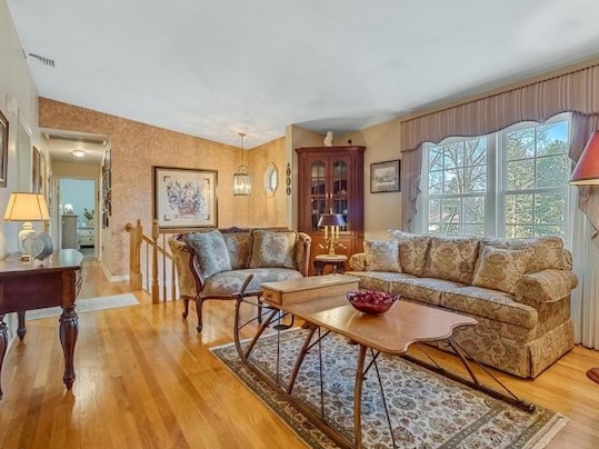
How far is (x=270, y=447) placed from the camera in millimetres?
1618

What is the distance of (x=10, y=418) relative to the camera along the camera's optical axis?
1.93 meters

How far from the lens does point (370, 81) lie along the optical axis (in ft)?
11.4

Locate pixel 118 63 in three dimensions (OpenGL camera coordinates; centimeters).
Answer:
(-195, 174, -389)

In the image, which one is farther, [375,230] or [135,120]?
[135,120]

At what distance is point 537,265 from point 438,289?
2.65 feet

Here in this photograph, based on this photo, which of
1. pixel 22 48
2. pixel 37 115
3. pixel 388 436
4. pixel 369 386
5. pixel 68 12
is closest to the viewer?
pixel 388 436

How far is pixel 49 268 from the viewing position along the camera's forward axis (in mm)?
2122

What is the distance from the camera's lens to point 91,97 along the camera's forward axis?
5.10 meters

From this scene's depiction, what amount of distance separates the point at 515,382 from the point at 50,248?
3.27 meters

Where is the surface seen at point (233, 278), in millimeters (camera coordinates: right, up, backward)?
(-635, -532, -3427)

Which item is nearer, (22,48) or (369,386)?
(369,386)

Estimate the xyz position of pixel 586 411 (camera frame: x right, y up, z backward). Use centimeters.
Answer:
(160, -104, -181)

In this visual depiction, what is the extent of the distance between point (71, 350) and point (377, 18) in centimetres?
302

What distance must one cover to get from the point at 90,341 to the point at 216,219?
12.6ft

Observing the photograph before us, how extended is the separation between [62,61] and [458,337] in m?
4.99

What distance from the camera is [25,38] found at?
146 inches

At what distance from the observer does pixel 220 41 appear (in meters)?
3.08

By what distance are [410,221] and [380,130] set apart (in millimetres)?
1361

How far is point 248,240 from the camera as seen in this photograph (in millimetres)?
4117

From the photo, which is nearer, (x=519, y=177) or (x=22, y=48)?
(x=519, y=177)

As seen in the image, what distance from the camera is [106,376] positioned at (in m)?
2.41

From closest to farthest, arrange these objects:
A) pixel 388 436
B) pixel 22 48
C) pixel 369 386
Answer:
1. pixel 388 436
2. pixel 369 386
3. pixel 22 48
